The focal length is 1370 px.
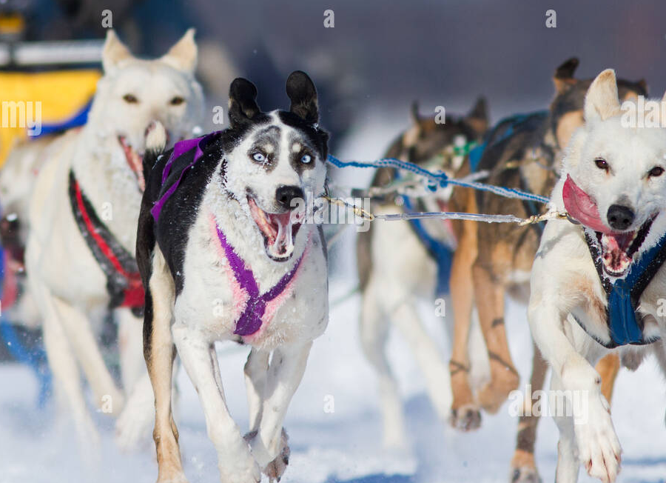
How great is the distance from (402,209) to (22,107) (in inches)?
54.6

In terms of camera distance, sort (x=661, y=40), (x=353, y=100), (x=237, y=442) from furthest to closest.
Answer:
1. (x=661, y=40)
2. (x=353, y=100)
3. (x=237, y=442)

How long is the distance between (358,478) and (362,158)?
390 inches

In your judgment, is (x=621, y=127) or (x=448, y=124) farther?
(x=448, y=124)

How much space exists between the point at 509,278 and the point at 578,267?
1.00m

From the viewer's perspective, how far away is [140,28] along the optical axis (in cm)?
734

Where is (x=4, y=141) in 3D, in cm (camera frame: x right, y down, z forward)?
(-113, -34, 472)

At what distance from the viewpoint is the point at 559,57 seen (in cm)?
2172

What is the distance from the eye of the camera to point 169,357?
9.64ft

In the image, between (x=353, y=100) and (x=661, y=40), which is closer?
(x=353, y=100)

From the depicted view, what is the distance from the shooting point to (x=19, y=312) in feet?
14.7

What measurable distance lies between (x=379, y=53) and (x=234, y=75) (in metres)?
15.4

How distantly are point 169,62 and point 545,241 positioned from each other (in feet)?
3.92

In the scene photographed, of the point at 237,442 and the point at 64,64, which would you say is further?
the point at 64,64

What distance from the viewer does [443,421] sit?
172 inches

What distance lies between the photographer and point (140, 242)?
10.1 feet

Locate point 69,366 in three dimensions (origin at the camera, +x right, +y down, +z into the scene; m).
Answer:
(-0.73, 0.34, 3.78)

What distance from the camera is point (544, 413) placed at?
383 centimetres

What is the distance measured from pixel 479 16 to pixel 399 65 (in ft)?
9.97

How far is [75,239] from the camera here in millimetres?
3528

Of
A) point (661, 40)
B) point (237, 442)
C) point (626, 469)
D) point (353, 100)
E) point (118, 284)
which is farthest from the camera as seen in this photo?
point (661, 40)

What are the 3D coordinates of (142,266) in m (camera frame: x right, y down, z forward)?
(-0.43, 0.06, 3.09)

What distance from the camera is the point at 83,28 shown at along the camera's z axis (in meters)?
4.95
